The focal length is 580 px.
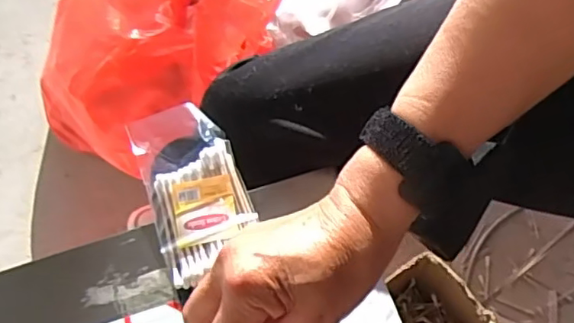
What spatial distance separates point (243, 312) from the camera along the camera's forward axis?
0.931 ft

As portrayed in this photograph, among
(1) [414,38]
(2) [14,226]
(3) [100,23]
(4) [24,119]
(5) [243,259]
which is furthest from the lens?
(4) [24,119]

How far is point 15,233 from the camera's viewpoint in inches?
34.83

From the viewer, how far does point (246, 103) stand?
393mm

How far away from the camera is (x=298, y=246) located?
29.3cm

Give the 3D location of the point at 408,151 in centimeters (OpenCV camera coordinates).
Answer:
(6.0, -0.5, 28.6)

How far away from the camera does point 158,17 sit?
0.911m

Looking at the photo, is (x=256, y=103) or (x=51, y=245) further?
(x=51, y=245)

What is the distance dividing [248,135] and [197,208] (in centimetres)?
6.0

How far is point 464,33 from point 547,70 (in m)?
0.046

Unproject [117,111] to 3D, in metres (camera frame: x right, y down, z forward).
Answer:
(-0.251, -0.074, 0.861)

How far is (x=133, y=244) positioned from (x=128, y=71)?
17.69 inches

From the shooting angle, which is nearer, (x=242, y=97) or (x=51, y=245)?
(x=242, y=97)

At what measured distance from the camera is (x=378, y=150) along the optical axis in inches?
11.65

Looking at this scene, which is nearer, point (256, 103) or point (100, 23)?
point (256, 103)

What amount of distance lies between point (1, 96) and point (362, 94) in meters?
0.852

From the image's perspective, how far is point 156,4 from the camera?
89.9cm

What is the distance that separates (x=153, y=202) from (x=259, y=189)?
7.1 centimetres

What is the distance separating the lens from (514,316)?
2.562 ft

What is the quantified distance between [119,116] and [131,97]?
0.033m

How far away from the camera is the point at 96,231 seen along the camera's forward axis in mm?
889

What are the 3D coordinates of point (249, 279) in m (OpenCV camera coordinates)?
(-0.018, 0.057, 0.281)

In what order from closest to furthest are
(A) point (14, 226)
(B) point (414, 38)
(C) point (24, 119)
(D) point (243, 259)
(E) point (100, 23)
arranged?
(D) point (243, 259) < (B) point (414, 38) < (E) point (100, 23) < (A) point (14, 226) < (C) point (24, 119)
